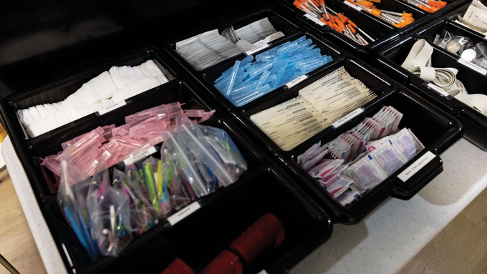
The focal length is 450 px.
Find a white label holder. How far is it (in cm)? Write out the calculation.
Location: (416, 166)
Edges: (399, 179), (433, 153)
Apparent size = √((433 - 399)² + (179 - 153)²) = 43 px
True size ≈ 6.3 cm
Depth = focal length × true size / apparent size = 450 × 6.3 / 43 = 65.9 cm
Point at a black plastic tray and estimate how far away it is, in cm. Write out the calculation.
Location: (387, 94)
Edges: (247, 132), (457, 139)
Apparent size = √((457 - 247)² + (139 - 132)²) = 210 px
True size ≈ 34.7 cm
Depth = focal length × true size / apparent size = 450 × 34.7 / 210 = 74.4 cm
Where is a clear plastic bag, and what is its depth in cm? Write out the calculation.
Location: (76, 208)
Edges: (61, 161), (92, 260)
Apparent size = √((92 - 61)² + (260 - 161)²) = 104 px
True size ≈ 13.5 cm
Depth = focal length × true size / apparent size = 450 × 13.5 / 104 = 58.4 cm
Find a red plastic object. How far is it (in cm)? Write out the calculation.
Location: (258, 238)
Edges: (237, 255), (280, 221)
Apparent size = √((280 - 237)² + (255 - 221)²) = 55 px
True size ≈ 7.8 cm
Depth = focal length × true size / apparent size = 450 × 7.8 / 55 = 63.8 cm
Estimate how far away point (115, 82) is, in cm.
81.5
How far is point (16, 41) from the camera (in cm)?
75.3
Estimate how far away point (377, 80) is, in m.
0.819
